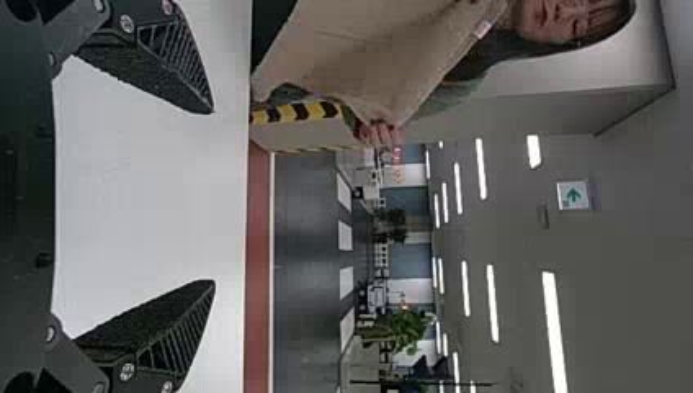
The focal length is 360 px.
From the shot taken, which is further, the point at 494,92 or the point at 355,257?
the point at 355,257

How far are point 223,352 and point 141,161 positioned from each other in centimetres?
32.0

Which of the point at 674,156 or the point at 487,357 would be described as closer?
the point at 674,156

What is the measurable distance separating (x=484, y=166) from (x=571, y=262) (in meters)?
3.298

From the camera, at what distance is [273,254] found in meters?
3.274

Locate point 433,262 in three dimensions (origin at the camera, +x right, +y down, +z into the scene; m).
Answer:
(2.436, 2.010, 10.536)

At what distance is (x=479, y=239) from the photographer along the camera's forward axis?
22.809 ft

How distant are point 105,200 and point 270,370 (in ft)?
10.307

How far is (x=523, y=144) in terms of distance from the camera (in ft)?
14.535

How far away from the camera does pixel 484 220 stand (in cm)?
652.2

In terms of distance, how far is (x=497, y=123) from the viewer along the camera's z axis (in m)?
2.570

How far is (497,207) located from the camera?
5.695 metres

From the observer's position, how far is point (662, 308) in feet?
7.175

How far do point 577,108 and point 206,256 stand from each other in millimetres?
2577

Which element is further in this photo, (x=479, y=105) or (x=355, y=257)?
(x=355, y=257)

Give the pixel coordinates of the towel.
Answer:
(352, 49)

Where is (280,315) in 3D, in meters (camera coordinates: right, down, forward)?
(-0.680, 1.140, 3.363)

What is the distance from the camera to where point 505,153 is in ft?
16.870
